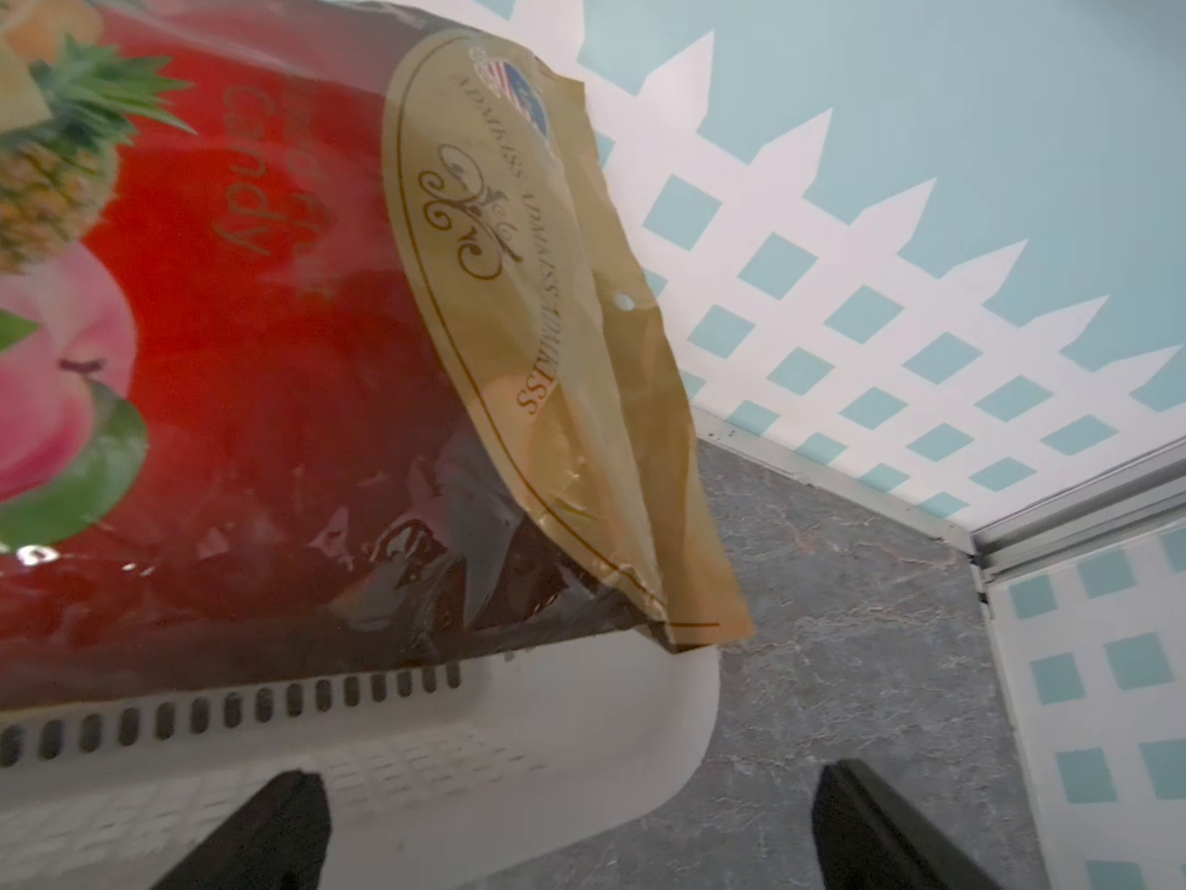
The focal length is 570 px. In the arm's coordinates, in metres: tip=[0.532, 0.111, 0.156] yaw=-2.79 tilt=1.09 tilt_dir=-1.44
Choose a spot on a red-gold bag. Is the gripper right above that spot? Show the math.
Red-gold bag: pixel (227, 398)
Where the gripper would land: (499, 833)
Error right in the image ~ -0.073 m
Error up in the image ~ 0.067 m
Image right, in the arm's axes = (cos(yaw), sin(yaw)) = (cos(-2.79), sin(-2.79)) = (-0.939, -0.344)
Image up, in the arm's axes = (-sin(yaw), cos(yaw)) = (0.344, -0.939)
Move = error right * image right + error up * image up = -0.073 * (-0.939, -0.344) + 0.067 * (0.344, -0.939) = (0.092, -0.038) m
Goal = tip + move = (0.532, 0.111) + (0.092, -0.038) = (0.624, 0.073) m
Length of the move = sqrt(0.092**2 + (-0.038)**2) = 0.100 m
Lined up (within 0.02 m)? 0.100 >= 0.02, so no
